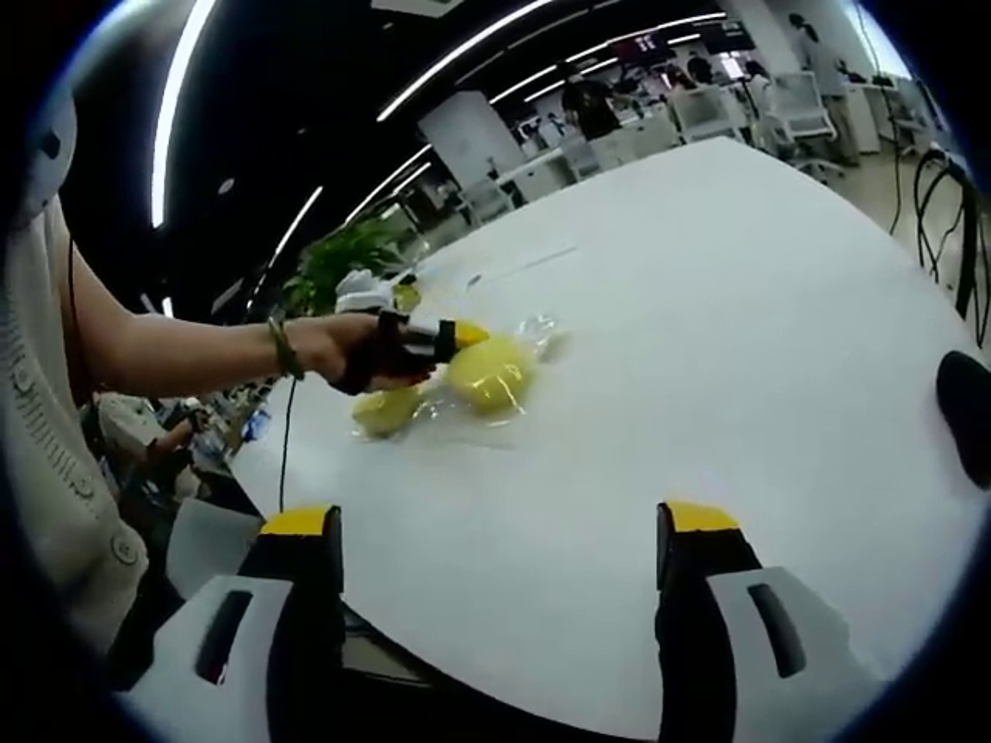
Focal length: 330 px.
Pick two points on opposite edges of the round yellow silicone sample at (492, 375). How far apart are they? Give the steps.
Physical span ~ 7.4 cm
Edge pixels: (468, 400), (520, 347)
Apparent span = sqrt((520 - 468)**2 + (400 - 347)**2) = 74 px
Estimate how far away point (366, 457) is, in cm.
39.9
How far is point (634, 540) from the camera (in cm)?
15.5
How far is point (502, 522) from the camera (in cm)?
21.6
